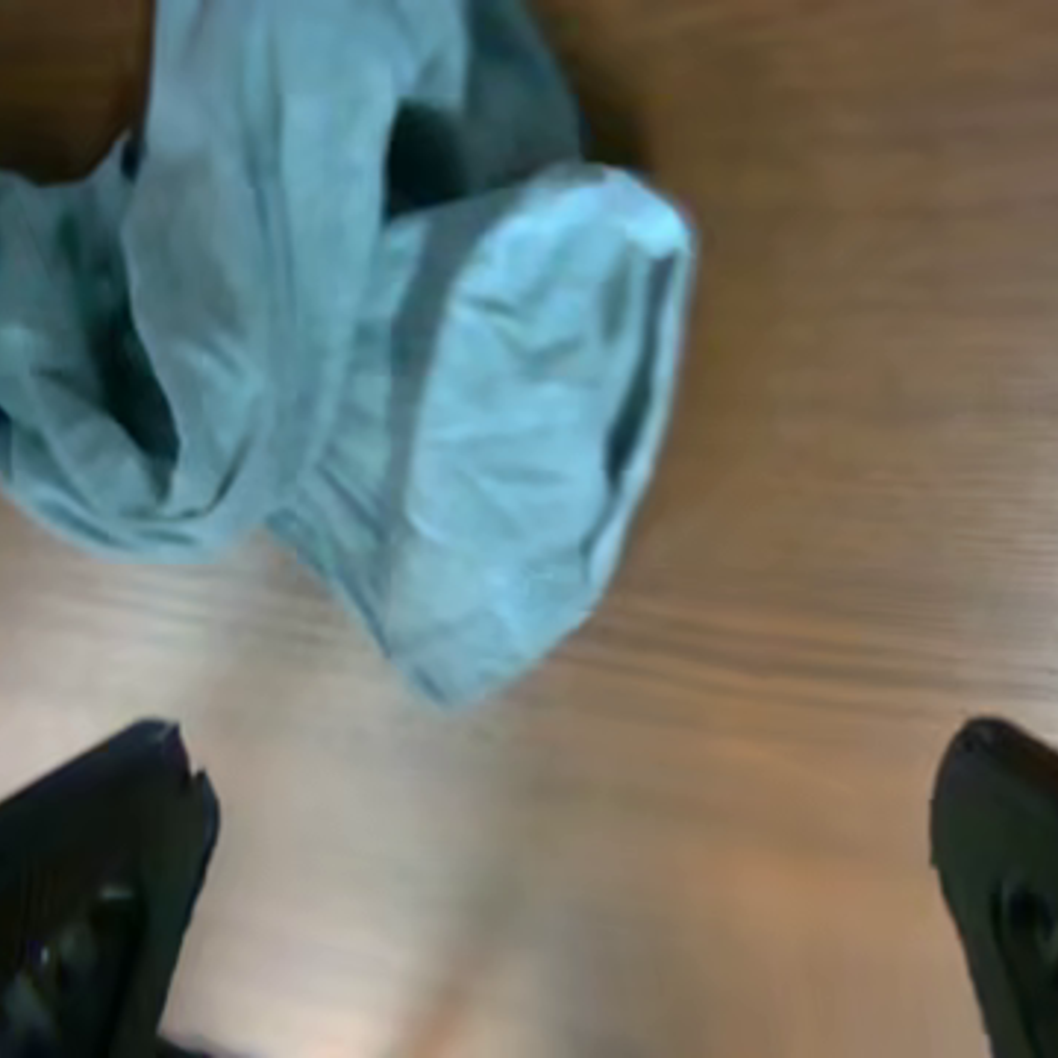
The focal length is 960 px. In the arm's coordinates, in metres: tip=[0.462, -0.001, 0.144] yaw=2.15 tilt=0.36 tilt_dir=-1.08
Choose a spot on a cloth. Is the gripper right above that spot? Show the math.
Cloth: at (315, 333)
Spot straight below the gripper: (799, 436)
Gap right in the image ≈ -0.101 m
Gap up in the image ≈ 0.026 m
Image right, in the arm's axes = (cos(yaw), sin(yaw)) = (cos(2.15), sin(2.15)) = (-0.547, 0.837)
Image up, in the arm's axes = (-sin(yaw), cos(yaw)) = (-0.837, -0.547)
Move = gap right · image right + gap up · image up = -0.101 · (-0.547, 0.837) + 0.026 · (-0.837, -0.547) = (0.033, -0.099) m
New position = tip + move = (0.462, -0.001) + (0.033, -0.099) = (0.495, -0.100) m
Length of the move = √(0.033² + (-0.099)²) = 0.104 m
Lined up (within 0.02 m)? 0.104 ≥ 0.02, so no
